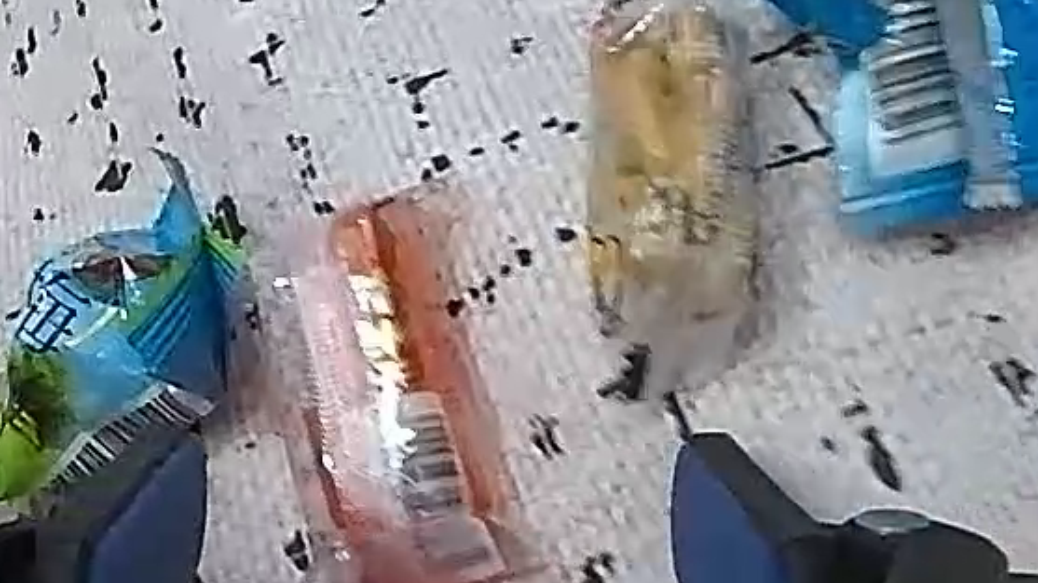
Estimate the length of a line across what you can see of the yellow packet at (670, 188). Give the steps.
Real size ≈ 2.3 cm
Endpoints: (585, 195), (756, 182)
Apparent size = √((756 − 585)² + (195 − 182)²) = 171 px
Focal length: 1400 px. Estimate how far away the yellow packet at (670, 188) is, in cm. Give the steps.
Distance from the camera = focal length × real size ÷ apparent size = 1400 × 2.3 ÷ 171 = 18.8 cm
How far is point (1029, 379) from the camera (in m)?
0.158
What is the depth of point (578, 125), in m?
0.208
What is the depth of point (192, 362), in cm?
20.2
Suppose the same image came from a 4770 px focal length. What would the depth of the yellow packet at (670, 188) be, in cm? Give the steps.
Distance from the camera = focal length × real size ÷ apparent size = 4770 × 2.3 ÷ 171 = 64.2 cm
